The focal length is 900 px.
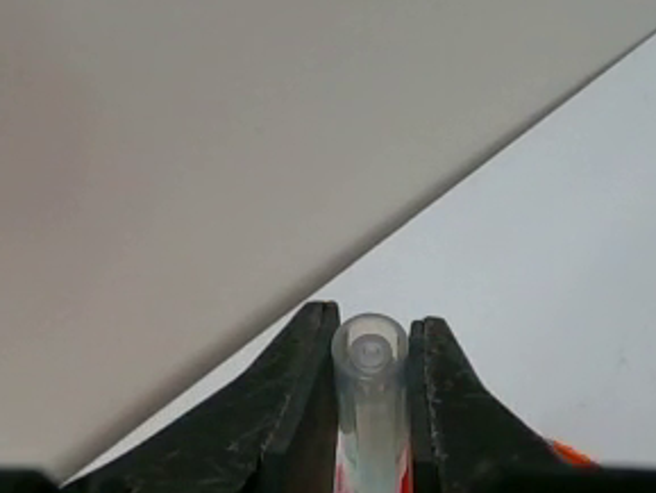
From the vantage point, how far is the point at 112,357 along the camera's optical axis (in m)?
0.410

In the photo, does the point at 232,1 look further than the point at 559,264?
No

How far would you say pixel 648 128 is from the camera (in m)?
0.563

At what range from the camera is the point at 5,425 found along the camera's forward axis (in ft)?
1.271

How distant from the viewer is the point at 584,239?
50.5 cm

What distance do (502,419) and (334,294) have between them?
0.392m

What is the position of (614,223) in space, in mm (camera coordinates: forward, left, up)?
(511, -168, 13)

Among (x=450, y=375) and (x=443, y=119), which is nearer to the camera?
(x=450, y=375)

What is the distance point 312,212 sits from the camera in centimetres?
45.7

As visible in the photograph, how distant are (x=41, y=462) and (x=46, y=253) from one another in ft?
0.398

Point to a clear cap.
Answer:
[368, 444]

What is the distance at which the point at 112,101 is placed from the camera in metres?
0.324

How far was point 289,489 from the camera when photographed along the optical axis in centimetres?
8.9

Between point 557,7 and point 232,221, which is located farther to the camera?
point 557,7

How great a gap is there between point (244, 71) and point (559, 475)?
341mm

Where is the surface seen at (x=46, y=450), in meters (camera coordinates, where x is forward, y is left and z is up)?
(0.416, 0.126, -0.092)

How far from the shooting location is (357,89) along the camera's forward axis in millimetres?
423

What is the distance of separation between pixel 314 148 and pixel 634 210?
21.0 centimetres
